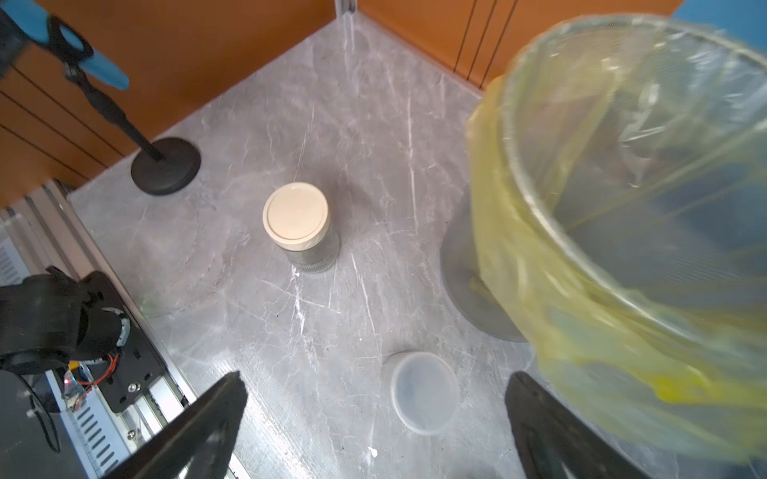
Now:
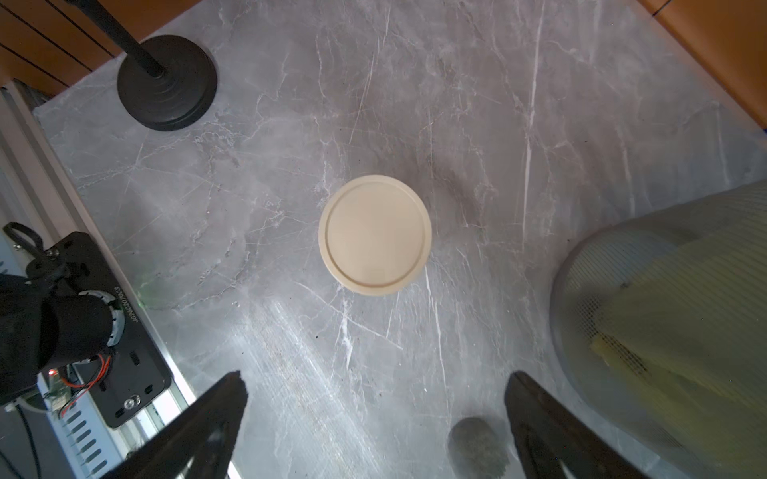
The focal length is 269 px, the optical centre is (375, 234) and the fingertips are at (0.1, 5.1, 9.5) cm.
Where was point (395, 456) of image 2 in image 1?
[343, 393]
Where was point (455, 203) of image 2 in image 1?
[368, 211]
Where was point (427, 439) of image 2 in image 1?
[365, 376]
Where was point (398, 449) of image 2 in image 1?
[344, 388]
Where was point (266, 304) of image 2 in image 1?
[238, 299]
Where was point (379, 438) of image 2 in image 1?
[329, 382]
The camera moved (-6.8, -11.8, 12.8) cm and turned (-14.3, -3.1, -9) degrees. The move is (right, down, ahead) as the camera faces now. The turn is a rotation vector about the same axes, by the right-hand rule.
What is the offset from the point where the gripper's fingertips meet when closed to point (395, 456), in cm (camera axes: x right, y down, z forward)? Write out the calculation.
Match in image 1: (343, 393)
Lens distortion: small
Corrected for the turn = (343, 393) rotated by (14.3, 3.1, 9) degrees = (343, 307)
Disparity in y = 307 - 456 = -149 px
Pixels from centre = 307 - 234 = 73 px
Depth = (focal length · move down - pixels from centre · move ahead) / disparity = (269 · (-11.8) - 73 · 12.8) / (-149) = (-3174.2 - 934.4) / (-149) = -4108.6 / (-149) = 27.6 cm
Right of the camera ≈ 2.1 cm
Down from the camera ≈ 21.3 cm
Offset = (right, down, depth) - fingertips = (2.1, 21.3, 27.6) - (0.1, 5.1, 9.5) = (2.0, 16.2, 18.1) cm
Between the fingers? no
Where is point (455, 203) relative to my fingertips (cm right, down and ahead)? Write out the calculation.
Match in image 1: (368, 211)
Lens distortion: small
Corrected for the turn = (368, 211) rotated by (14.3, 3.1, 9) degrees = (392, 141)
Disparity in x = 392 - 455 = -63 px
Pixels from centre = 392 - 375 = 17 px
Depth = (focal length · move right - pixels from centre · move ahead) / disparity = (269 · (-6.8) - 17 · 12.8) / (-63) = (-1829.2 - 217.6) / (-63) = -2046.8 / (-63) = 32.5 cm
Right of the camera ≈ 9.7 cm
Down from the camera ≈ -3.5 cm
Offset = (right, down, depth) - fingertips = (9.7, -3.5, 32.5) - (0.1, 5.1, 9.5) = (9.6, -8.6, 23.0) cm
Between the fingers? no
